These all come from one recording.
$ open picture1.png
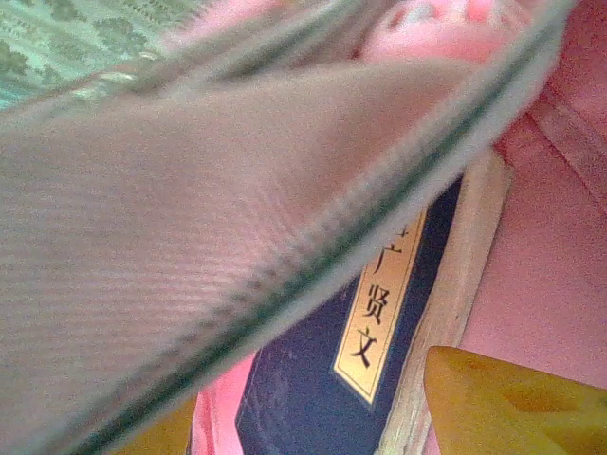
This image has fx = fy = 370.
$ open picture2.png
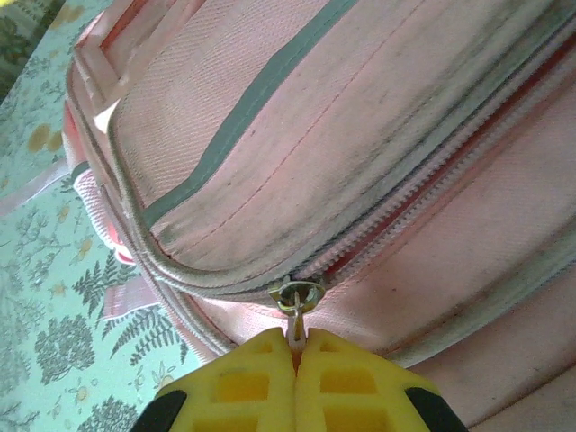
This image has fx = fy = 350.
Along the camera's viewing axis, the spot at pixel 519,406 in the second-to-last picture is 72 mm out.
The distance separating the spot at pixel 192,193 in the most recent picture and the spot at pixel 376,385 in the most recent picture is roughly 90 mm.
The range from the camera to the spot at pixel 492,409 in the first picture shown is 63 mm.
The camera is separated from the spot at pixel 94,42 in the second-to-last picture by 525 mm.
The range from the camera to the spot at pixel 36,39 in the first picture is 522 mm.
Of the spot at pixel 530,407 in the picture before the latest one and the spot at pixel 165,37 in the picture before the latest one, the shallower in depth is the spot at pixel 530,407 in the picture before the latest one.
